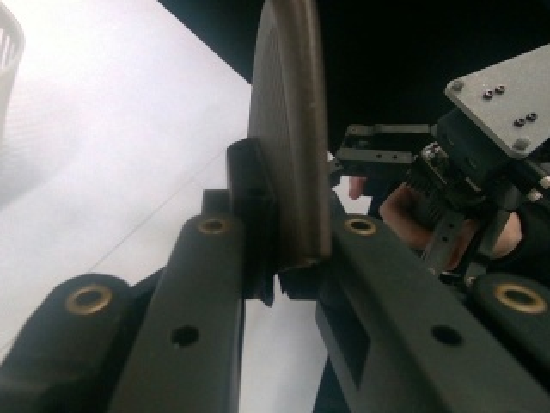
- What is the distance between the camera and the point at (107, 78)?
- about 37.5 cm
- Identify whichever of the point at (306, 343) and the point at (518, 92) lies farther from the camera.
- the point at (306, 343)
- I'd like to know the distance between the point at (518, 92) and the point at (6, 86).
- about 28.7 cm
- Estimate the camera's range to the point at (399, 152).
- about 26.3 cm
- Camera distance of the point at (315, 80)?
- about 7.5 cm
- Estimate how far from the lens the point at (67, 262) is.
- about 24.6 cm
- What is the distance between the camera and the point at (6, 86)?
- about 19.8 cm
